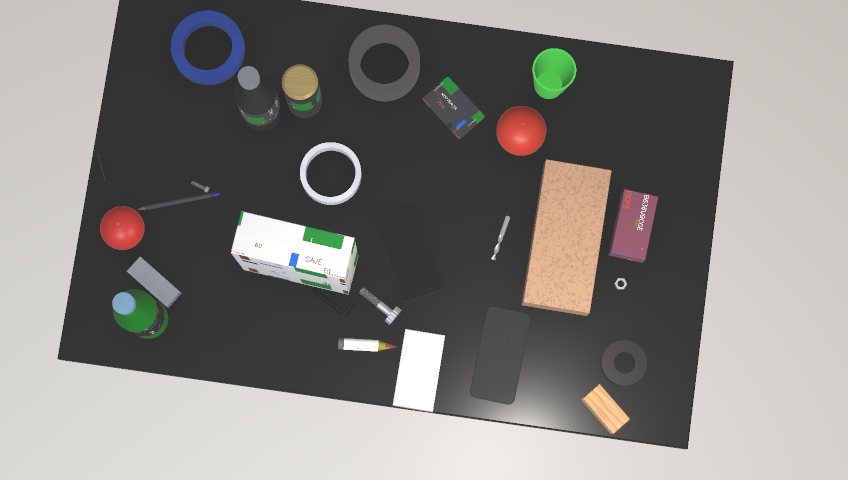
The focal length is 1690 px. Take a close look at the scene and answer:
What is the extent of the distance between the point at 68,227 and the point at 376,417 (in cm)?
68.9

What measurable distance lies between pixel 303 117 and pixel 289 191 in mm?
115

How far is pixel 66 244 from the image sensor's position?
10.565ft

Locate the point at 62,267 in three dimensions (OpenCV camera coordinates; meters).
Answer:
(-0.686, 0.052, 3.214)

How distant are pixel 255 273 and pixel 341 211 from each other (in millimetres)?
161

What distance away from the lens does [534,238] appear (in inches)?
99.45

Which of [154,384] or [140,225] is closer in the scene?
[140,225]

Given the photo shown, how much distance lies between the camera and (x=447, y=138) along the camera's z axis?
2.59 m

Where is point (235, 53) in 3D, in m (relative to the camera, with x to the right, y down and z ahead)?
(-0.288, -0.285, 2.585)

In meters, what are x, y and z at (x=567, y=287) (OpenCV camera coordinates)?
(0.213, 0.071, 2.516)

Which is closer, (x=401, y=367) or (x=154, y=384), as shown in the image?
(x=401, y=367)

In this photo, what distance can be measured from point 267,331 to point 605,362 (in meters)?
0.51

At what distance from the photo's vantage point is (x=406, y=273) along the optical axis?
100.64 inches

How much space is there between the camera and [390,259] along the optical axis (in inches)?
100.74

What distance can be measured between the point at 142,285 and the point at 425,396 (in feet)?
1.49

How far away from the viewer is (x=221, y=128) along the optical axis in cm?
259.2

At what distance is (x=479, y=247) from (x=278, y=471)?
2.659ft

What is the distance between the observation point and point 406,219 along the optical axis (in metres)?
2.57

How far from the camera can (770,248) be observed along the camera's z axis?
3.23 m

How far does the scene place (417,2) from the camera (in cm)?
329.5
